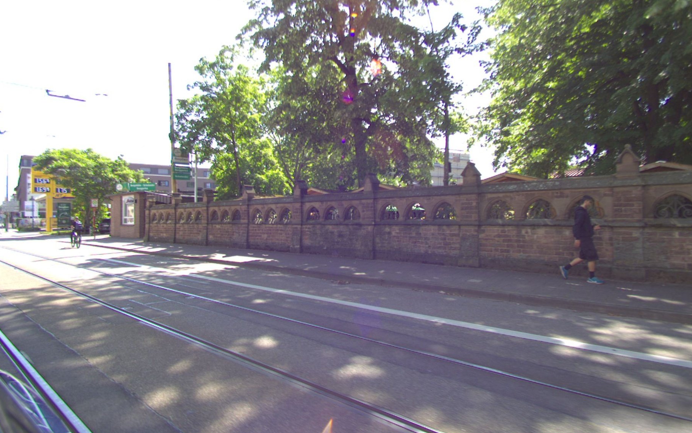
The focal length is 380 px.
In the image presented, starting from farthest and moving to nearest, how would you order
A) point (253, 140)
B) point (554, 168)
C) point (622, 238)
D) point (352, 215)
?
point (554, 168) > point (253, 140) > point (352, 215) > point (622, 238)

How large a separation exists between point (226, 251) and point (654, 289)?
15.5 metres

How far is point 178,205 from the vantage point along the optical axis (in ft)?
71.6

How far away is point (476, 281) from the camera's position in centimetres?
912

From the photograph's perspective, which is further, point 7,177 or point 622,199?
point 7,177

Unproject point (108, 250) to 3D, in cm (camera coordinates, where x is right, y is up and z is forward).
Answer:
(-1368, -188, 2147)

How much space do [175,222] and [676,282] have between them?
846 inches

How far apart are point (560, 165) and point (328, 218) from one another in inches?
764

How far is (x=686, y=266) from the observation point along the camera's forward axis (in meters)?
7.84

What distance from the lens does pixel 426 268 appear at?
1116 cm

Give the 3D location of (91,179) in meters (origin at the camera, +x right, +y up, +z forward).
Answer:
(-25.02, 3.51, 36.52)

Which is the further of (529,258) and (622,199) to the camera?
(529,258)

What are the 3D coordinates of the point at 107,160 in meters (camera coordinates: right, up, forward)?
(-25.86, 5.90, 40.35)

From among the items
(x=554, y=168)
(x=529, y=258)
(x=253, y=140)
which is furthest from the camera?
(x=554, y=168)

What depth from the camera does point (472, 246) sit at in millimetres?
10489

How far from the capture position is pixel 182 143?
19.6 m

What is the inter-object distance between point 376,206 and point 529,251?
4816mm

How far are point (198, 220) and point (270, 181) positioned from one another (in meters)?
4.67

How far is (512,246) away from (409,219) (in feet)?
10.6

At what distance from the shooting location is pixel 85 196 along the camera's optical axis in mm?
36198

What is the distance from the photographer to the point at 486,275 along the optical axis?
964 centimetres

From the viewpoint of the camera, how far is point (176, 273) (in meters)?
11.3

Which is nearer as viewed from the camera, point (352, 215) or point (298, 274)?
point (298, 274)
